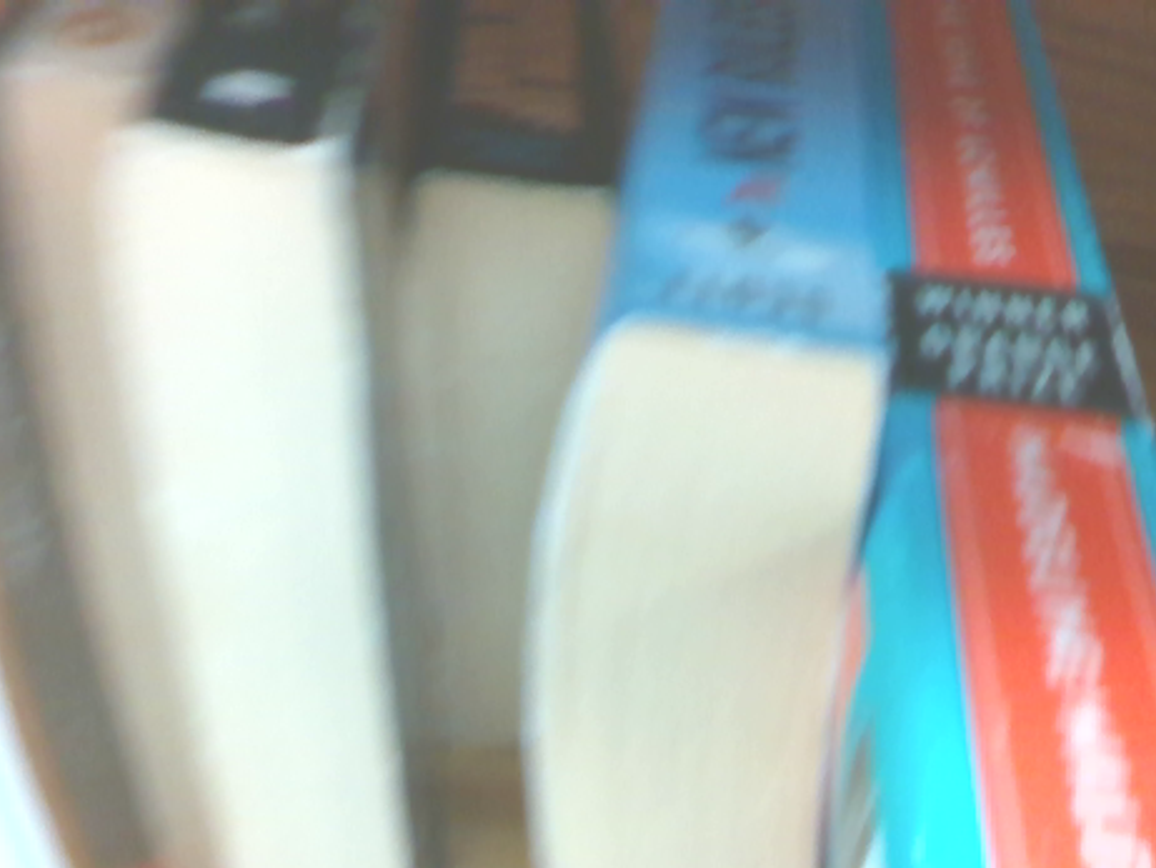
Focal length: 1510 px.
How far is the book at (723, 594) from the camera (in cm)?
12.3
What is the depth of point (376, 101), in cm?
14.6
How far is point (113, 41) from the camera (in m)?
0.142
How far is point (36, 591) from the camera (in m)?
0.164
